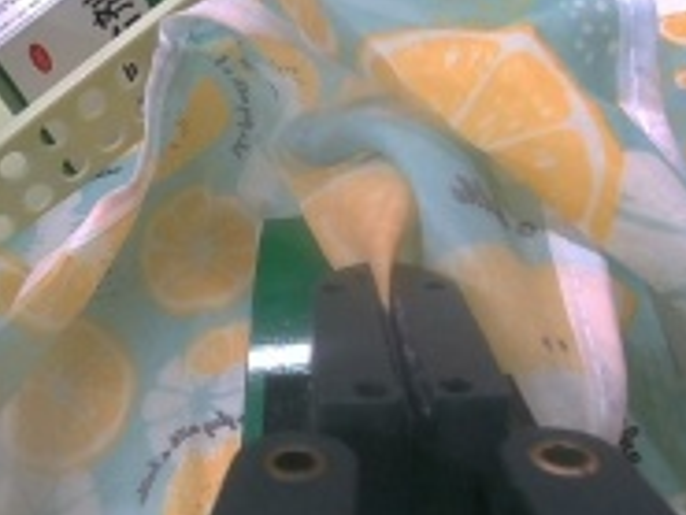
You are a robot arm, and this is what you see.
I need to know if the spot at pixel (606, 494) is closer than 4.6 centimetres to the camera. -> no
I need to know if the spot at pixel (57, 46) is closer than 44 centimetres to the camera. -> yes
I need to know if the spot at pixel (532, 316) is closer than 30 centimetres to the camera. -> yes
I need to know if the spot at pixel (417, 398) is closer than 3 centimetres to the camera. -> no
